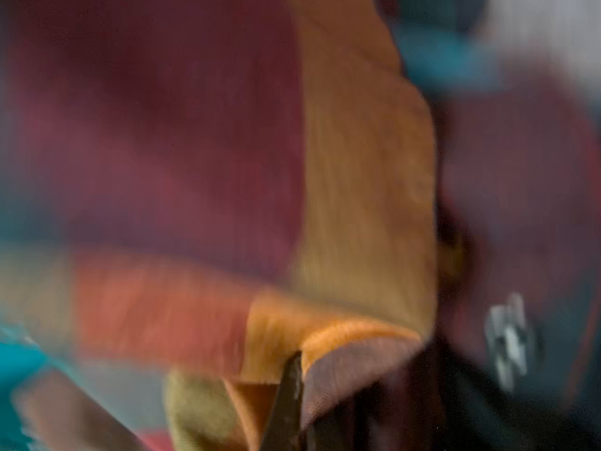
The z-distance from the camera to point 280,388 is 0.08 meters.
The distance from the camera to point 312,414 is 0.07 meters.
The camera is separated from point 315,386 by 0.08 meters.
The Euclidean distance from point 285,420 to point 315,354 measures 0.03 meters.
